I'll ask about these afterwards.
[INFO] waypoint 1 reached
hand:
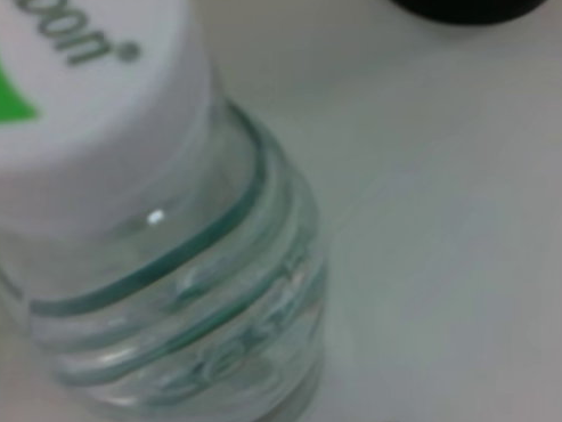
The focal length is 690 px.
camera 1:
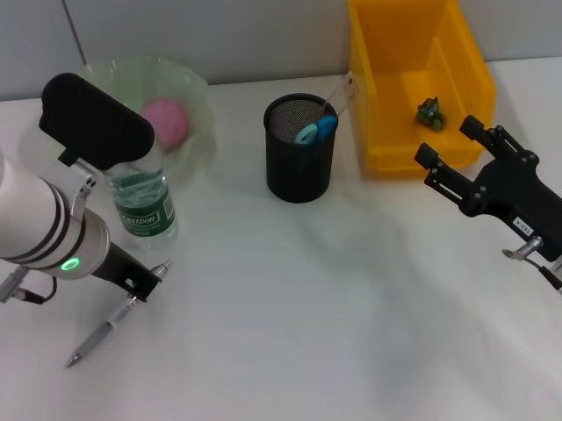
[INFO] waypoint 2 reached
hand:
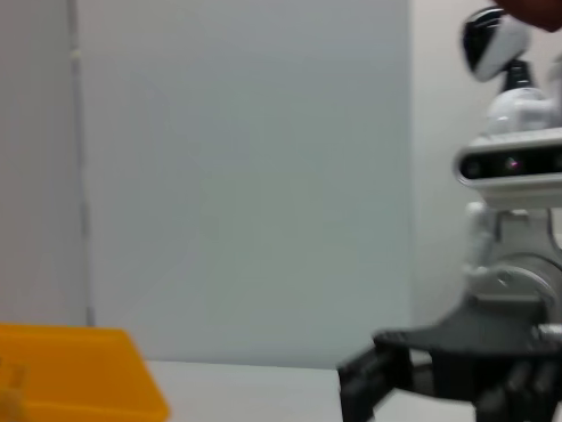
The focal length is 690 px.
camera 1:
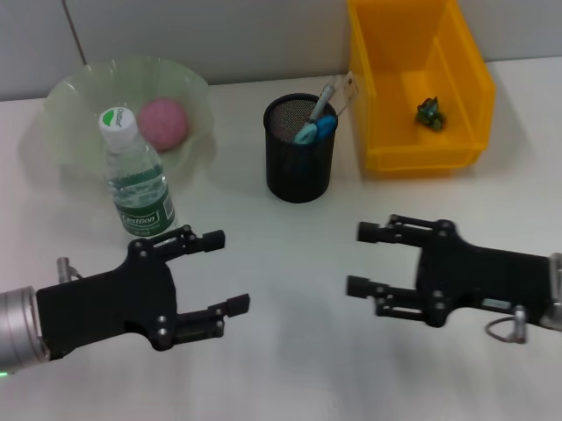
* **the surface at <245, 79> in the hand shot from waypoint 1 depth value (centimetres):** 26.9
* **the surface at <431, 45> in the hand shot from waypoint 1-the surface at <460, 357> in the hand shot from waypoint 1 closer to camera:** surface at <460, 357> in the hand shot from waypoint 1
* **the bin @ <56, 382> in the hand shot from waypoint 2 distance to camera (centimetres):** 55.1
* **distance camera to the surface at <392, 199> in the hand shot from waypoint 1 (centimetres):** 24.7
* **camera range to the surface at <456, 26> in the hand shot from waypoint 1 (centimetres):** 27.3
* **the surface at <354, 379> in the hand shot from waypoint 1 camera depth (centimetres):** 22.4
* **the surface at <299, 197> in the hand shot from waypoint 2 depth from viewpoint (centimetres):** 85.8
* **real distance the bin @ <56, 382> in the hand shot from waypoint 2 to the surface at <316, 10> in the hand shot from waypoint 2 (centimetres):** 51.8
